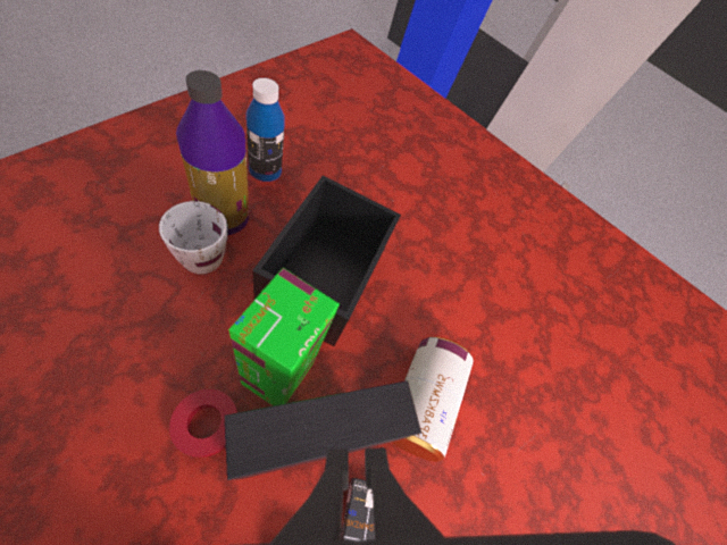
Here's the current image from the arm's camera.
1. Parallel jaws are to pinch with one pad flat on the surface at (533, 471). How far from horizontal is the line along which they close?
90 deg
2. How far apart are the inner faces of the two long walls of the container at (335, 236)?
99 mm
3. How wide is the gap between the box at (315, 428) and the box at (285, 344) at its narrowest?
20 mm
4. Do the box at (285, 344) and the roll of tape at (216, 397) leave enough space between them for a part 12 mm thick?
Yes
